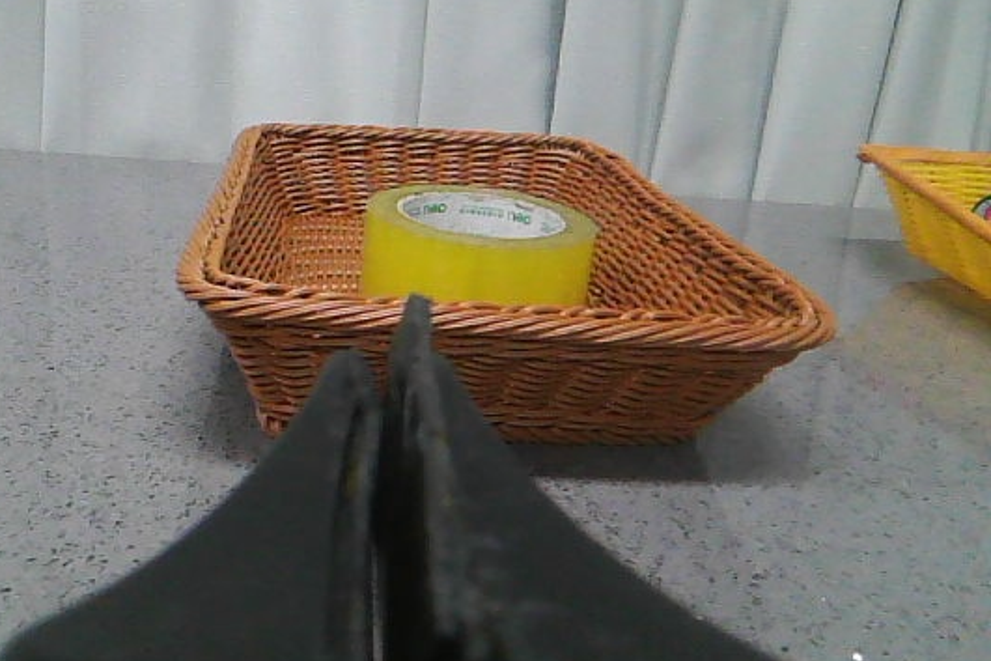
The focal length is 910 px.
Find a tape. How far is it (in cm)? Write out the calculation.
Position in the image: (441, 241)
Opposite edges: (365, 238), (592, 250)
Size in the image = √((592 − 365)² + (250 − 238)²) = 227 px
True size ≈ 10.3 cm
Distance = focal length × true size ÷ size in the image = 910 × 10.3 ÷ 227 = 41.3 cm
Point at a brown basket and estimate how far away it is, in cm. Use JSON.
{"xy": [689, 318], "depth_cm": 31.9}
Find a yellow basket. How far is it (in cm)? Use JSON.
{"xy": [943, 213], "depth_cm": 55.2}
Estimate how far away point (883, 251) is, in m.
0.68
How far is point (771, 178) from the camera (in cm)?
81.8
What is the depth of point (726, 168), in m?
0.82
